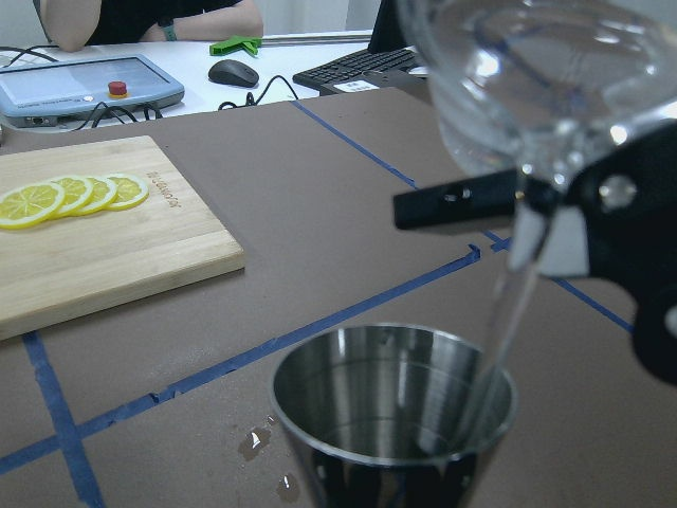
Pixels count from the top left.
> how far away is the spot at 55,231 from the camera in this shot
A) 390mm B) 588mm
A) 390mm
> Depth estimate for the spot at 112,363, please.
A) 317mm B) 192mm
A) 317mm
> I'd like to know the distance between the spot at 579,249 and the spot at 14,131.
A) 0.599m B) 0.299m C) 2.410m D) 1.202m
A) 0.599m
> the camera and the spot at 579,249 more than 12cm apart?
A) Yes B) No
B) No
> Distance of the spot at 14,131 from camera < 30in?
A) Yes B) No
A) Yes
